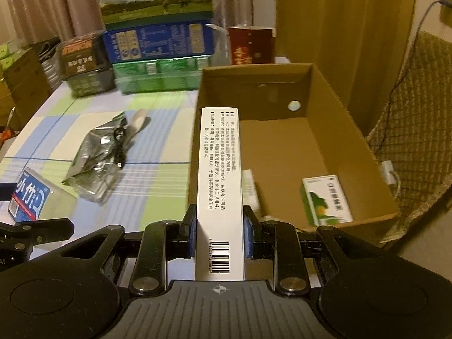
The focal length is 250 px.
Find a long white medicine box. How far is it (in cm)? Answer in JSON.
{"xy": [219, 178], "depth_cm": 13.6}
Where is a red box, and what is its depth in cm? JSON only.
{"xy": [250, 45], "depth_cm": 50.9}
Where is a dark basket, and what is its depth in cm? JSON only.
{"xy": [84, 67], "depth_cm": 59.6}
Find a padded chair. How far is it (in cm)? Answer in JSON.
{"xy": [431, 120], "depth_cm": 51.4}
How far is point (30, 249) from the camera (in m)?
0.123
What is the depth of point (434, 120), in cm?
50.3
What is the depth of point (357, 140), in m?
0.287
